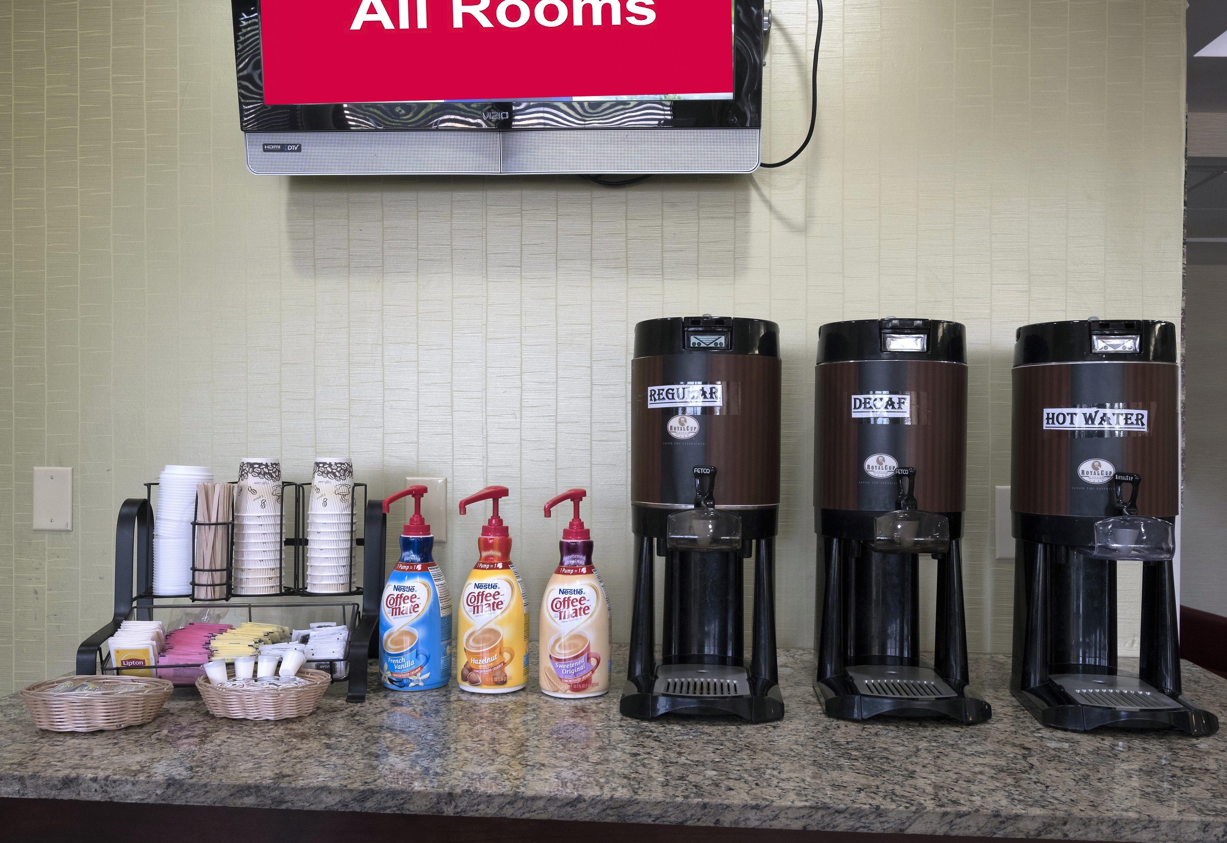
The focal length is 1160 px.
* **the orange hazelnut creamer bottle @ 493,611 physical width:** 0.3 feet
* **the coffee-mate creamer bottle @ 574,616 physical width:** 0.3 feet
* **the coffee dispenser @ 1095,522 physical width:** 0.8 feet
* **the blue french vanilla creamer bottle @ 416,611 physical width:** 0.4 feet
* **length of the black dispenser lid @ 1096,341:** 0.8 feet
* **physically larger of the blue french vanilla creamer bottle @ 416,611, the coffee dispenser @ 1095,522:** the coffee dispenser
